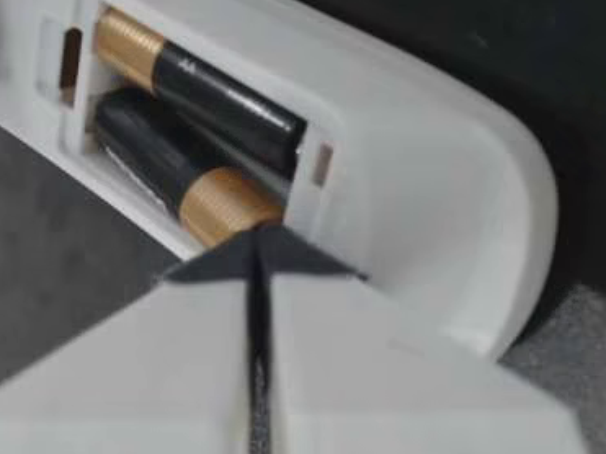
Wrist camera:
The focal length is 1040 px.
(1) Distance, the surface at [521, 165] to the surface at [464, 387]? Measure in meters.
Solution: 0.075 metres
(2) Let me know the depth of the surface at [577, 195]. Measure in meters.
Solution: 0.153 metres
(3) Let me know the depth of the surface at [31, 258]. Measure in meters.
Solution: 0.255 metres
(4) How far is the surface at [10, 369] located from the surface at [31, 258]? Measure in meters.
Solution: 0.037 metres
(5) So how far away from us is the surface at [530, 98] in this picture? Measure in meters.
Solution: 0.156 metres
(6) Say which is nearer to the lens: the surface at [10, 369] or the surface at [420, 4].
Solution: the surface at [420, 4]
